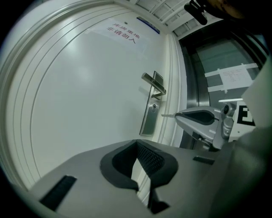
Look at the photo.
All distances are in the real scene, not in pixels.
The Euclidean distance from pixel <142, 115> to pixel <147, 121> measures 1.3 inches.
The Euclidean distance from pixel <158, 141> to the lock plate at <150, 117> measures 5.0 inches.
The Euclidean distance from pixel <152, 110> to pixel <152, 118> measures 1.5 inches.
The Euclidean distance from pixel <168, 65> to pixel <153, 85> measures 11.8 inches.
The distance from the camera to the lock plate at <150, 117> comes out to 10.9 inches.
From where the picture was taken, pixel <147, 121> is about 10.6 inches away.
